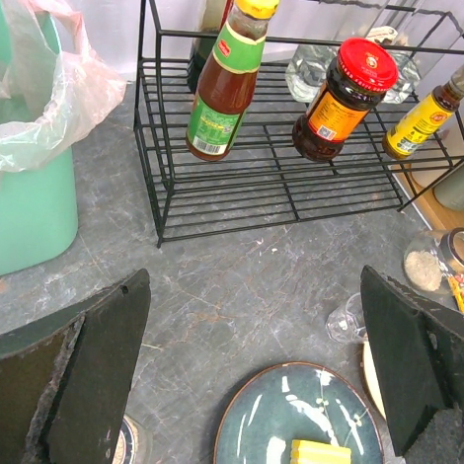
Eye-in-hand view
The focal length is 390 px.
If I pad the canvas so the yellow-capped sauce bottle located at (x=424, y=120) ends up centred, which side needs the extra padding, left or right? Right
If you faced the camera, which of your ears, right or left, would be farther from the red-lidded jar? Right
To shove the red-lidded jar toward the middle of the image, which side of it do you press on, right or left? Right
